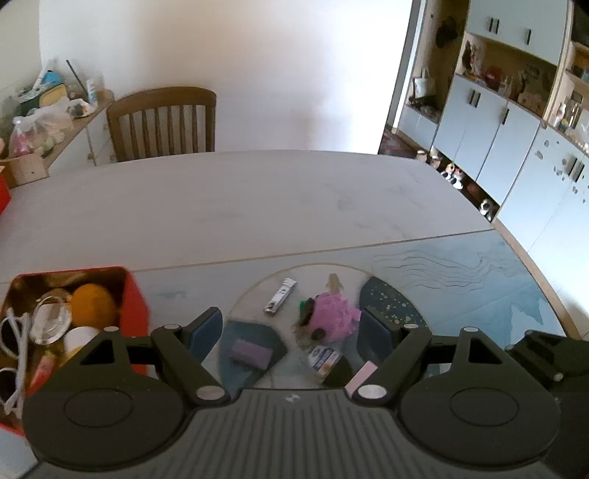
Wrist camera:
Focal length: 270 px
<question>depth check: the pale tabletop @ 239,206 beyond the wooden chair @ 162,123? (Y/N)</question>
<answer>N</answer>
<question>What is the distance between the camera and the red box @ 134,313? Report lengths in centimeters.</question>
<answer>22.7 centimeters</answer>
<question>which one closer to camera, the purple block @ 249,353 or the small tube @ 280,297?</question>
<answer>the purple block</answer>
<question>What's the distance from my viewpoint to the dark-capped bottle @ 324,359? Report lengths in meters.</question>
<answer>0.248 meters</answer>
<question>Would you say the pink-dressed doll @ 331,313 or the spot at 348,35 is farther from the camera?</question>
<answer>the spot at 348,35</answer>
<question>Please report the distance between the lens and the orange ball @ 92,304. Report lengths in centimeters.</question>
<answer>20.9 centimeters</answer>
